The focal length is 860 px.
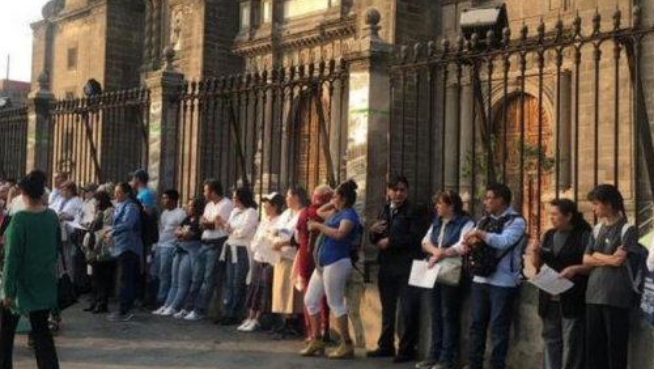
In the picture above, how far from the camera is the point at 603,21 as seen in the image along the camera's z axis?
15.7 m

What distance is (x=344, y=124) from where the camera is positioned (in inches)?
690

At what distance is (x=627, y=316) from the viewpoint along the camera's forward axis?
6.69 metres

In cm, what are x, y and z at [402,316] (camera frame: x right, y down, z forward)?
(74, 130, 856)

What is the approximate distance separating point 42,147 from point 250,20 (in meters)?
10.9

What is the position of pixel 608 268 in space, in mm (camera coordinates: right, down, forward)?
(2172, 649, 6657)

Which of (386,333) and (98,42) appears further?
(98,42)

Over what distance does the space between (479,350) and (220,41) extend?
64.3 ft

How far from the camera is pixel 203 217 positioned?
35.6ft

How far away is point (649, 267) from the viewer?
6352 mm

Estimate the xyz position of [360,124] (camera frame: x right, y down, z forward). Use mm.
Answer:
(367, -656, 9465)

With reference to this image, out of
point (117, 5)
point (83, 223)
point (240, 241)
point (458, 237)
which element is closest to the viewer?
point (458, 237)

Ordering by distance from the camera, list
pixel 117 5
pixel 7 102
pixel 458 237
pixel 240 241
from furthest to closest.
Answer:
1. pixel 117 5
2. pixel 7 102
3. pixel 240 241
4. pixel 458 237

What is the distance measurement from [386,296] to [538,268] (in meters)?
1.91

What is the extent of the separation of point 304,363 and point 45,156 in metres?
9.03

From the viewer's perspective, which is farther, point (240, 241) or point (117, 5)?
point (117, 5)

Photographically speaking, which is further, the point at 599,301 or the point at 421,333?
the point at 421,333

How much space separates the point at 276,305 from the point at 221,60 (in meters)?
17.1

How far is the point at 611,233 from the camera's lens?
6.74 meters

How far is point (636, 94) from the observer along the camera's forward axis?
7328 millimetres

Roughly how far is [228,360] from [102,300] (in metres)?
3.75

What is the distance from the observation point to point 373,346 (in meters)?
8.91

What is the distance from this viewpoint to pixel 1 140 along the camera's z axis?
1749 centimetres
